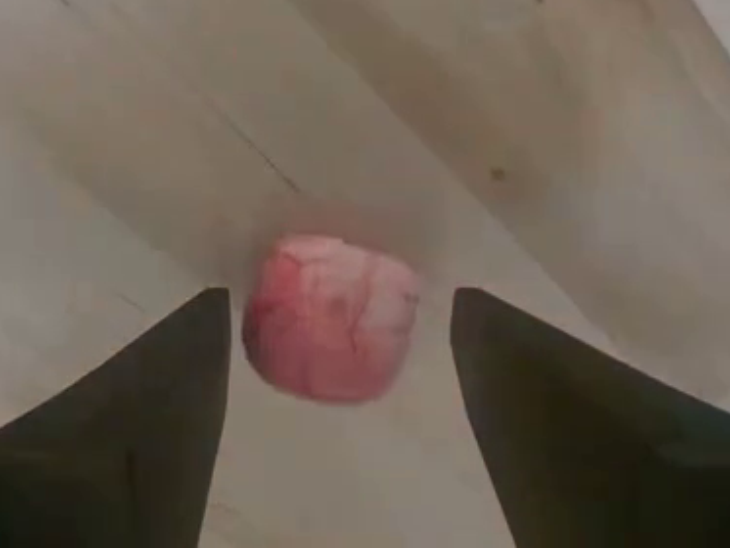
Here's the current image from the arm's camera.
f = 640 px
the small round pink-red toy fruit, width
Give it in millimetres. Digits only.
27
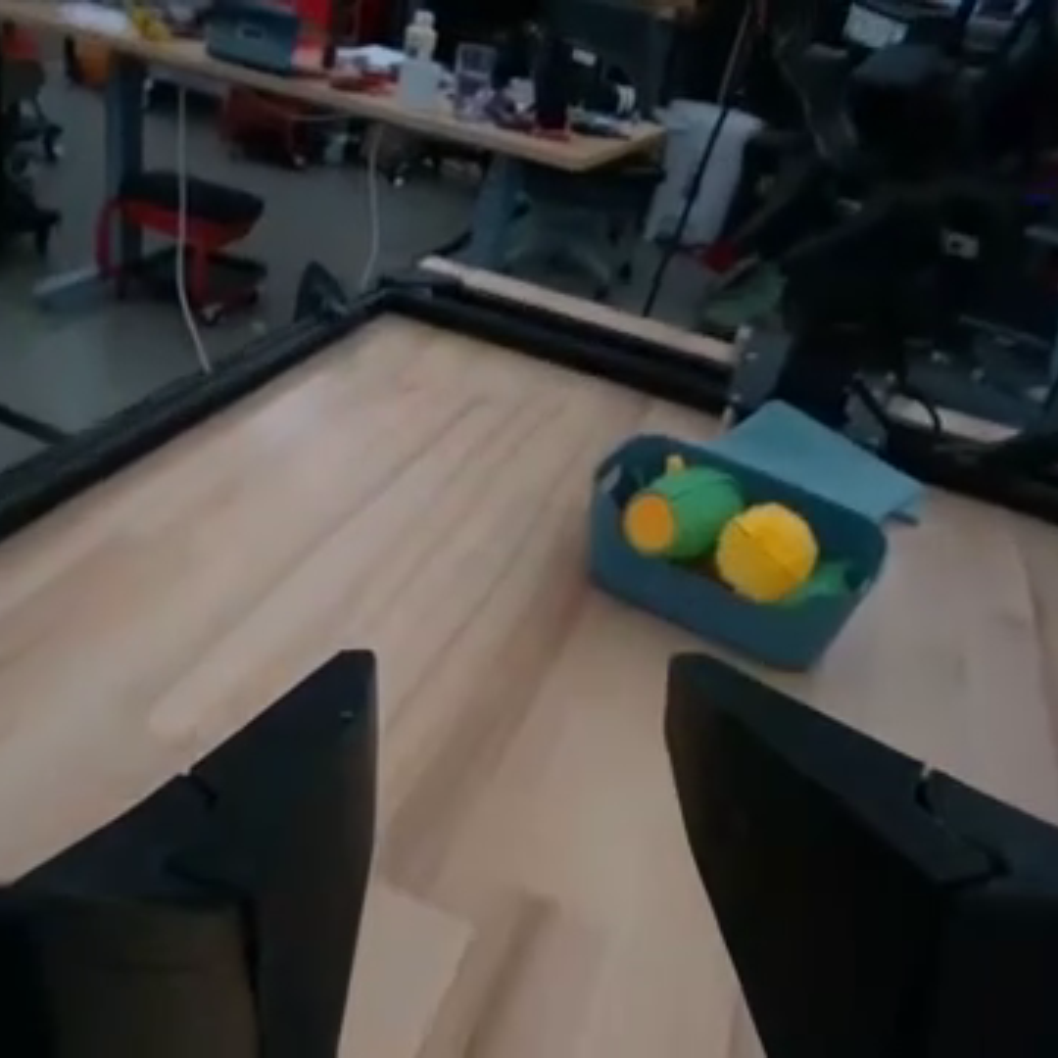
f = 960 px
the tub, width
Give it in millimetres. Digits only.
149
